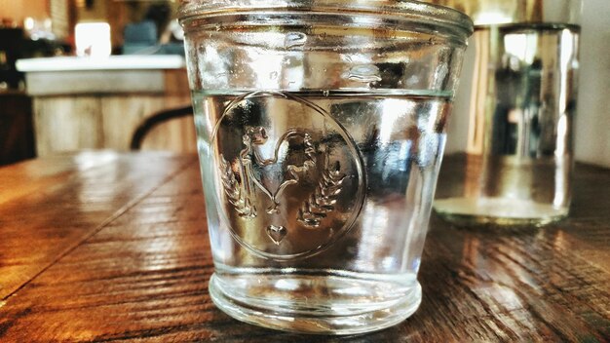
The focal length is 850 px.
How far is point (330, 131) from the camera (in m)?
0.220
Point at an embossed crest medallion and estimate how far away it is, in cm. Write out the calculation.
Position in the image: (285, 175)
Opposite edges: (247, 95), (320, 249)
Size in pixels = sqrt((320 - 247)^2 + (249 - 95)^2) = 170 px
Actual size ≈ 4.5 cm
Depth = focal length * actual size / size in pixels = 850 * 4.5 / 170 = 22.5 cm
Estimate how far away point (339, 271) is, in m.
0.227
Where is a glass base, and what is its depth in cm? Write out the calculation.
Position in the image: (315, 302)
Opposite edges: (209, 294), (418, 306)
Size in pixels = sqrt((418 - 209)^2 + (306 - 294)^2) = 209 px
Actual size ≈ 5.5 cm
Depth = focal length * actual size / size in pixels = 850 * 5.5 / 209 = 22.4 cm
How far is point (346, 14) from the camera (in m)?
0.210
